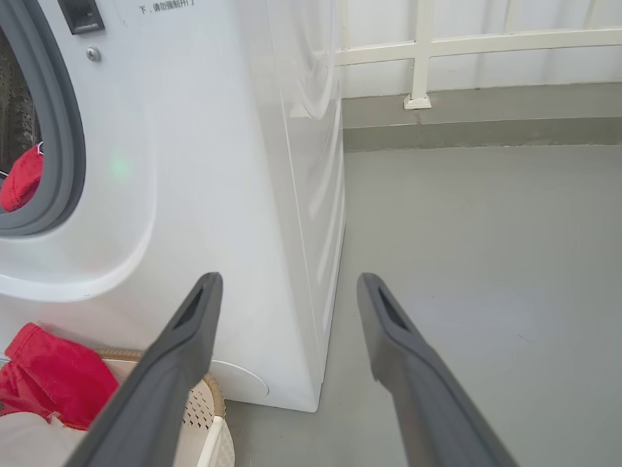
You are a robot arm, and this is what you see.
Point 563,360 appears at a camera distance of 45.9 cm.
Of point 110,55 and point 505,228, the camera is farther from point 505,228.
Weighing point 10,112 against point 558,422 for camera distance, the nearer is point 558,422.
